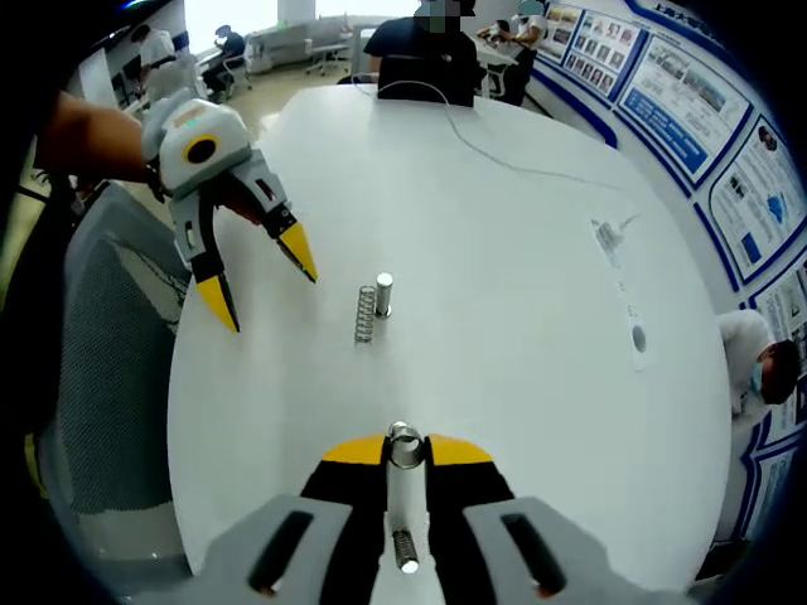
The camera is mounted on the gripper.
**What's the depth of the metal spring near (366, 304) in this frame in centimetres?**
24.9 cm.

